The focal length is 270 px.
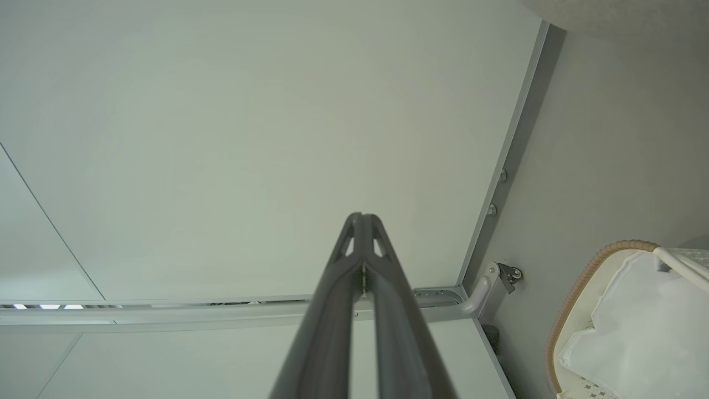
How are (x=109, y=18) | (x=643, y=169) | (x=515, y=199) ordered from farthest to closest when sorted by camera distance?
1. (x=515, y=199)
2. (x=109, y=18)
3. (x=643, y=169)

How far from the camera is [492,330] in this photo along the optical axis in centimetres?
80.3

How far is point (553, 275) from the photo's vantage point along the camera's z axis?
1.957 ft

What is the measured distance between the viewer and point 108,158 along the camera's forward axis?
1.914 feet

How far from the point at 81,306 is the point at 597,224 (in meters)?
1.316

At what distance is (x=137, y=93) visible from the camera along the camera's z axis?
0.525m

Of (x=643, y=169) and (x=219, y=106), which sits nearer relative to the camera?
(x=643, y=169)

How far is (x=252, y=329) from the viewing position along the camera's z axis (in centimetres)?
74.4

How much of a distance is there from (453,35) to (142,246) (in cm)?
90.8

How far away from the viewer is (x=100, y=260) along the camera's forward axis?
0.731 m

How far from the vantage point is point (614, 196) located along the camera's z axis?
45.7 cm

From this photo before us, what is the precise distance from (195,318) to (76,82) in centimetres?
63.2

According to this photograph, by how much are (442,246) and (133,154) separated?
2.703ft

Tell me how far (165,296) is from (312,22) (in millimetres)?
883

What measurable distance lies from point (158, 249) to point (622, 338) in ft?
3.251

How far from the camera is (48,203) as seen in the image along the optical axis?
615 millimetres

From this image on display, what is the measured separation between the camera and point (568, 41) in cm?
53.9

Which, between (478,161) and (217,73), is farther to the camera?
(478,161)

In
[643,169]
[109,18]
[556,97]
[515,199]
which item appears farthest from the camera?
[515,199]

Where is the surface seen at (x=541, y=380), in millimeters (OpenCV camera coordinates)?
(448, 434, 626)

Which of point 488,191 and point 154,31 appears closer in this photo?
point 154,31

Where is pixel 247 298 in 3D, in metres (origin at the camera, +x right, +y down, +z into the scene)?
(-0.344, 0.323, 0.873)

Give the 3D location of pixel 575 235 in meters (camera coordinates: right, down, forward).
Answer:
(0.448, 0.075, 0.538)
